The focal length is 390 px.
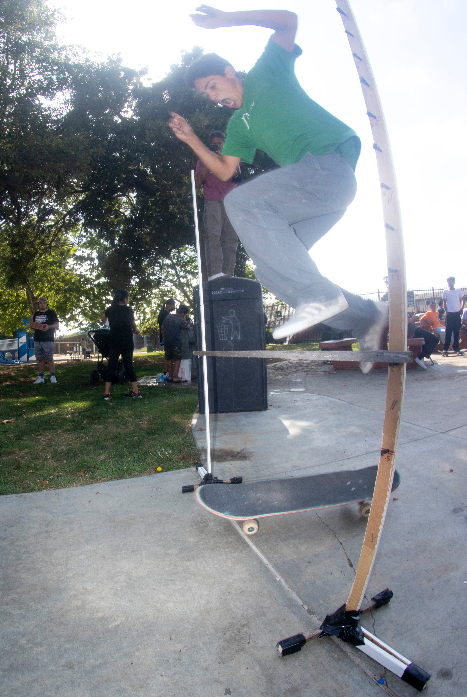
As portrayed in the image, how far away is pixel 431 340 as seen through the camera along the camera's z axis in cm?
848

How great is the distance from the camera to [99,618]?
1.67m

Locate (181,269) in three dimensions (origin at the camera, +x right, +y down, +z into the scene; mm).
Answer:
(-2841, -4338, 21562)

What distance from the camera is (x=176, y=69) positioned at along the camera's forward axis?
12.0 m

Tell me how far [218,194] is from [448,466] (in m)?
3.46

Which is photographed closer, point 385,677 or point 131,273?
point 385,677

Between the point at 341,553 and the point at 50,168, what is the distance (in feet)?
33.8

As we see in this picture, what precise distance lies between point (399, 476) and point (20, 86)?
12.7 m

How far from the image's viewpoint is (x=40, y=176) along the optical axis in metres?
9.41

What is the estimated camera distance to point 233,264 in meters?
5.38

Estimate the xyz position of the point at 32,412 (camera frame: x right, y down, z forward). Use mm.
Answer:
(-3132, 995, 6148)

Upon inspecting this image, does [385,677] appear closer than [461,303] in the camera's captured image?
Yes

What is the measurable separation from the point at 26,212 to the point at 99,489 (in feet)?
35.7

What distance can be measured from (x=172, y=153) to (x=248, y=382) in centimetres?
851

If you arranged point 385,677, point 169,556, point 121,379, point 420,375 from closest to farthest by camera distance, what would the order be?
point 385,677, point 169,556, point 420,375, point 121,379

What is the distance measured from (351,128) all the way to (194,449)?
3.01 meters

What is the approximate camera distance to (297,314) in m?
2.22

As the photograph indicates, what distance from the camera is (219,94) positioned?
2.40 m

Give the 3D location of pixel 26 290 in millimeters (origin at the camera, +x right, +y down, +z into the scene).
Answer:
(-12234, -3448, 23266)

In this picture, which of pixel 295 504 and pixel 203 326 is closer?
pixel 295 504

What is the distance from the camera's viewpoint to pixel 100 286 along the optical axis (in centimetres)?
2141

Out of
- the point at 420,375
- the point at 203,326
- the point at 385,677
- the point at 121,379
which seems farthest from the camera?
the point at 121,379

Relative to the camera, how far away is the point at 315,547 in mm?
2137
